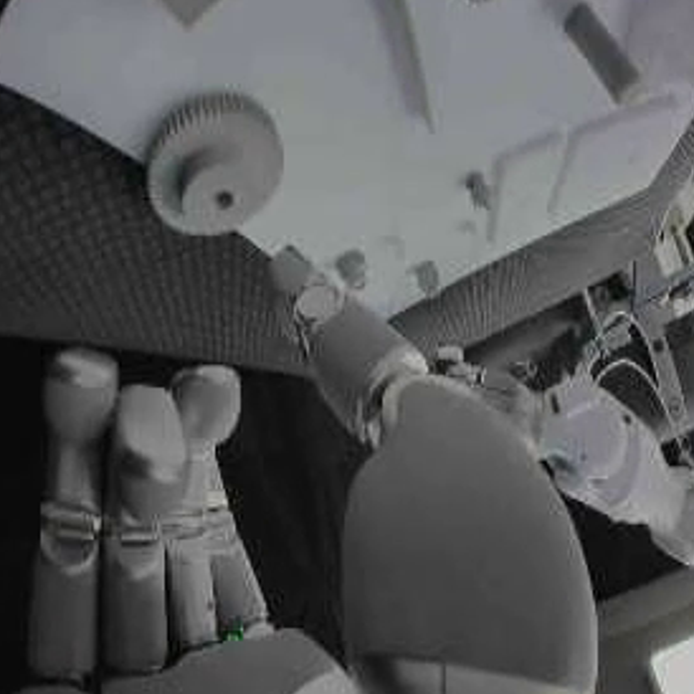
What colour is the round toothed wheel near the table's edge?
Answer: Grey
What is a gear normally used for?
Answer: It passes turning motion from one part of a machine to another.
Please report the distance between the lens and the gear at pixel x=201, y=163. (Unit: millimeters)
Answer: about 123 millimetres
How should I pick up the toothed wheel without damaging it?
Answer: Grip it gently and evenly around the hub or rim, taking care not to chip its teeth.
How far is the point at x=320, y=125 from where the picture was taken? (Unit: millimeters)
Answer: about 155 millimetres
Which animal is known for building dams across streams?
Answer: The beaver
